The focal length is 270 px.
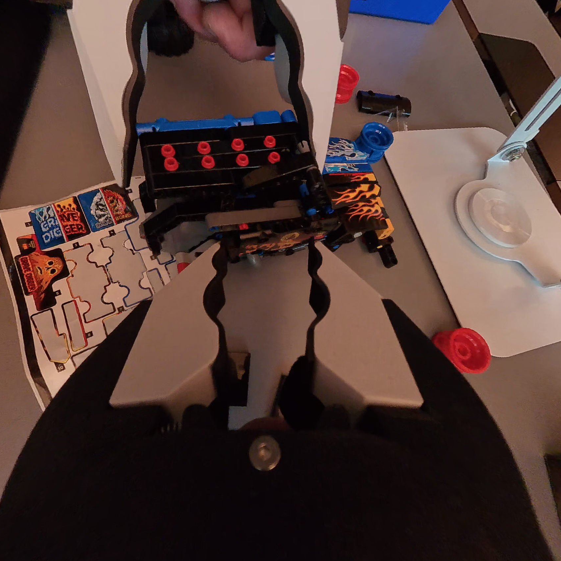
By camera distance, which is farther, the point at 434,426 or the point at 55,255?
the point at 55,255

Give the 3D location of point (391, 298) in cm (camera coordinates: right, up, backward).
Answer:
(8.7, -1.3, -21.4)

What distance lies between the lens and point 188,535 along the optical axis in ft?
0.135

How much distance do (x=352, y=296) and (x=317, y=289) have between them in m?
0.015

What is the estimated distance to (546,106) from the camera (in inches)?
8.82

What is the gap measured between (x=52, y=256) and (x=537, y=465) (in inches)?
14.17

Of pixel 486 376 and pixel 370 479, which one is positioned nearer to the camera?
pixel 370 479

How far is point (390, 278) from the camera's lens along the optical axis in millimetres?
220

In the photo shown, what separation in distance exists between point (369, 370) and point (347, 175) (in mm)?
127

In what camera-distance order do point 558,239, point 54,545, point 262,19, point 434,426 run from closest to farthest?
point 54,545
point 434,426
point 262,19
point 558,239

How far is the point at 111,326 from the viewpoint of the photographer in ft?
0.542

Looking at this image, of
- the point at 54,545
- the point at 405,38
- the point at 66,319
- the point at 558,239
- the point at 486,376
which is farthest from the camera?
the point at 405,38

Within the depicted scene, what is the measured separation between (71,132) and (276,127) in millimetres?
184

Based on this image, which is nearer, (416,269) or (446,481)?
(446,481)

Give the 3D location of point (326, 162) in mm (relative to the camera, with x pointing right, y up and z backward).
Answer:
(30, 76, -169)

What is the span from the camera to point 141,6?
9.6 centimetres

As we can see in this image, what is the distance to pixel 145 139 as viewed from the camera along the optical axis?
116mm

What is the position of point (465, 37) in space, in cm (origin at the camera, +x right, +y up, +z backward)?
(25.4, 33.4, -36.1)

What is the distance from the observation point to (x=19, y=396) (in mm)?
146

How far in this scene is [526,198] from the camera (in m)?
0.274

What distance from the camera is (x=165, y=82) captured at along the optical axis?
234mm

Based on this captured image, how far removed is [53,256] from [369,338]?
8.01 inches

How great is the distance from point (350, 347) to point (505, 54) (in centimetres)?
52.5
